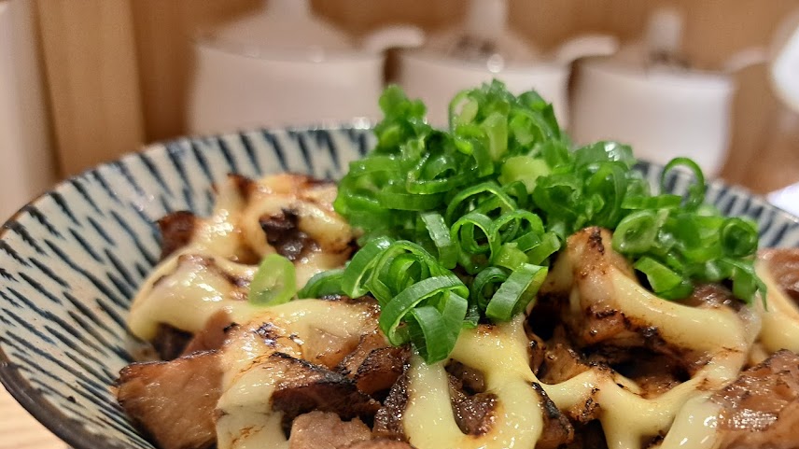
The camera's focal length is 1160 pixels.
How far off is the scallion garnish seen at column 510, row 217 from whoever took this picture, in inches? Approx. 7.5 inches.
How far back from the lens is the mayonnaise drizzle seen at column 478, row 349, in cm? Approx. 18.0 centimeters.
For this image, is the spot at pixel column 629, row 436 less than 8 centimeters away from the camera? No.
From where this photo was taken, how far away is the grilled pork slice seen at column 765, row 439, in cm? Approx. 17.5 centimeters.
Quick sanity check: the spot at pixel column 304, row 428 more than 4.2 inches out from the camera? Yes.
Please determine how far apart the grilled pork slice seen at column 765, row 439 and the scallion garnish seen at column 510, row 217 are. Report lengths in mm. Approx. 55 millimeters.
